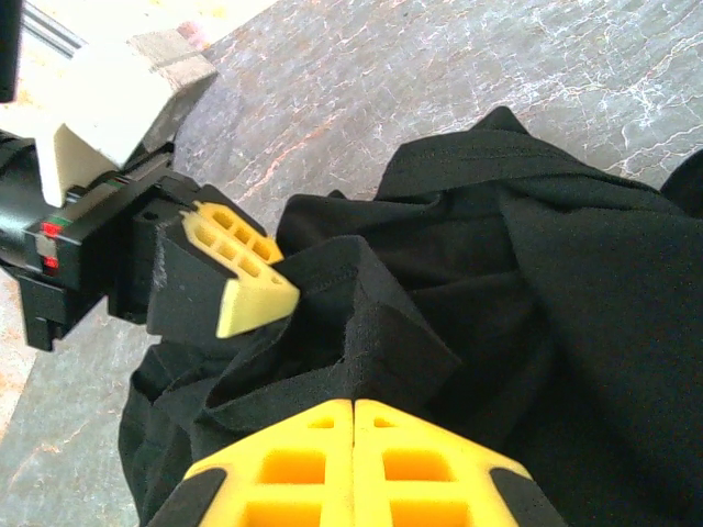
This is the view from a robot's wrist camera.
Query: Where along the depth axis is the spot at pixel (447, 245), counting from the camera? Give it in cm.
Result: I'd say 20.8cm.
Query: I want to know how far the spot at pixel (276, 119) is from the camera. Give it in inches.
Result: Depth: 17.3in.
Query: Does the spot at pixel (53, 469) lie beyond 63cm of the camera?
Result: No.
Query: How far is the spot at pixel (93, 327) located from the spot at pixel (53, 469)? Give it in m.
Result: About 0.159m apart.
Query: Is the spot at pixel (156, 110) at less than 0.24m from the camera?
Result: Yes.
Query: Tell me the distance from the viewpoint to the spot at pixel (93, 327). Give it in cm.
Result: Estimated at 53.3cm.
